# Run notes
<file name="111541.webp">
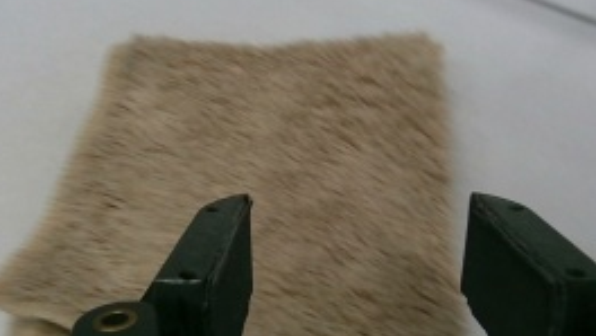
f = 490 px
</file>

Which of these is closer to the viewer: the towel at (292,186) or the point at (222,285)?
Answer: the point at (222,285)
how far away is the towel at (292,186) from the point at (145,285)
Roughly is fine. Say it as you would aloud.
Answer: five centimetres
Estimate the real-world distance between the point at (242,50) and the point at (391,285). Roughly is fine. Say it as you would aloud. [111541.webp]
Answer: eleven centimetres
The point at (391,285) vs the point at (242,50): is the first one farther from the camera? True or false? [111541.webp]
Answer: false
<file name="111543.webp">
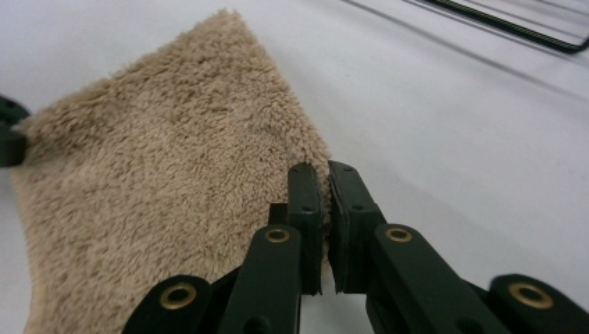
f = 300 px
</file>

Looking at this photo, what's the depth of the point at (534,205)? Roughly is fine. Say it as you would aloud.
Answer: twelve centimetres
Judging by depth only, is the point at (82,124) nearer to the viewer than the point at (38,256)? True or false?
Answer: false
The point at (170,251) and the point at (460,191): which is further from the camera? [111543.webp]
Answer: the point at (460,191)
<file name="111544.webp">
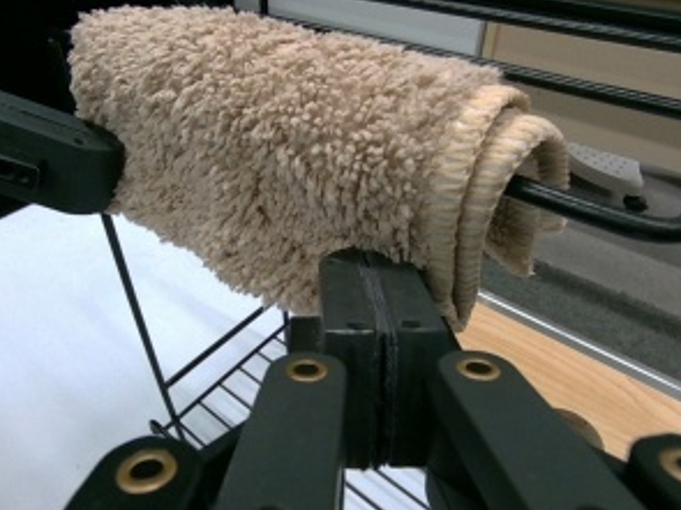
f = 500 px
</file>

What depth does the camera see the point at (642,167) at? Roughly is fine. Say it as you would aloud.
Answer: one hundred eighty centimetres
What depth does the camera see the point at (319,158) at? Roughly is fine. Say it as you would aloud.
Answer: twelve centimetres
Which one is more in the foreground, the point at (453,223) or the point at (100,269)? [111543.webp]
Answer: the point at (100,269)
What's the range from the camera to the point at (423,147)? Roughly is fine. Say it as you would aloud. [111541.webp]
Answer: fifteen centimetres
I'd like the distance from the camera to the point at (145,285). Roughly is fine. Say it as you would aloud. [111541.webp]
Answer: fourteen centimetres
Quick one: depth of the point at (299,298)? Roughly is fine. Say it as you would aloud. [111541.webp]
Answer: thirteen centimetres
